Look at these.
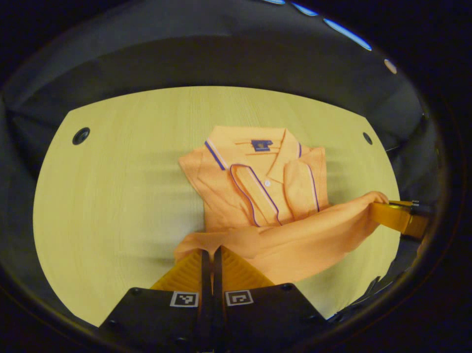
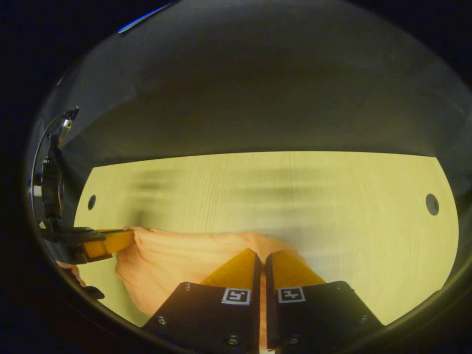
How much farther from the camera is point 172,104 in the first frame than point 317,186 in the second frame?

10.5 cm

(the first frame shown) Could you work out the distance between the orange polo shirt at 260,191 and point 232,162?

About 7.9 cm

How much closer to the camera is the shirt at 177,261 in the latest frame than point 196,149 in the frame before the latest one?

8.3 cm

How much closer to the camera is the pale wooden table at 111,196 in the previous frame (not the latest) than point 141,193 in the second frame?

11.9 cm

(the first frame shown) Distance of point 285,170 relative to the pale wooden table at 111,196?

About 34.5 cm

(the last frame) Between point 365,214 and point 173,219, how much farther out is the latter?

About 8.6 cm

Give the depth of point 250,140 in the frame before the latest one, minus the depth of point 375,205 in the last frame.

13.8 cm

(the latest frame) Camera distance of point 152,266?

About 21.1 cm

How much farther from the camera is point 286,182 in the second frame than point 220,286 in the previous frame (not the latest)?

19.8 cm

